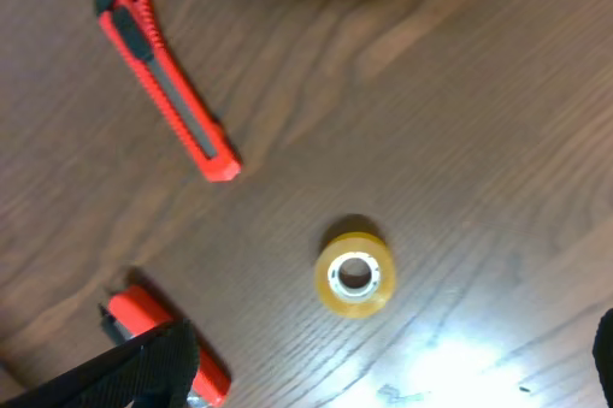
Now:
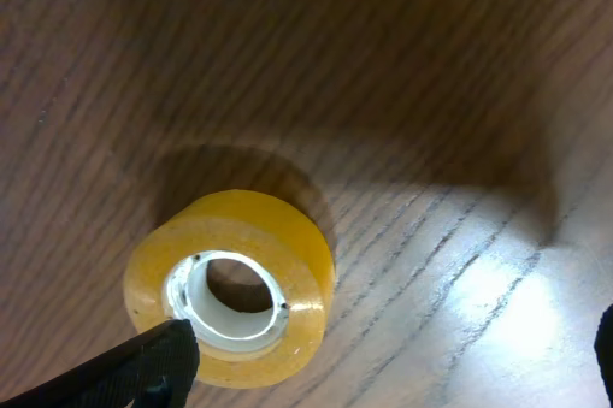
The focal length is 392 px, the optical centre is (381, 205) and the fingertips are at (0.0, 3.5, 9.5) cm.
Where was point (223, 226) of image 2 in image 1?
[351, 240]
